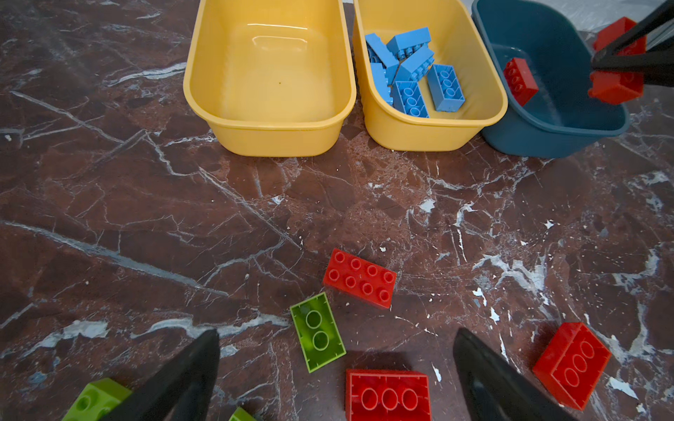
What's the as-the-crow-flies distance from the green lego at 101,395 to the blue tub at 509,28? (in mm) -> 643 mm
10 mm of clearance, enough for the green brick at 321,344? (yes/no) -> no
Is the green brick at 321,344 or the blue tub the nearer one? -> the green brick
